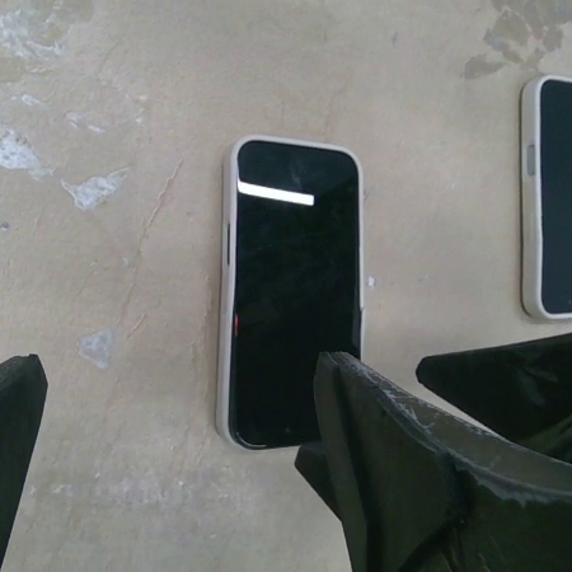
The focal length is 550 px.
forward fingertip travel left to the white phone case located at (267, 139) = 14.2 centimeters.
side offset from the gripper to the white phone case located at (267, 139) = 3.5 centimeters to the right.
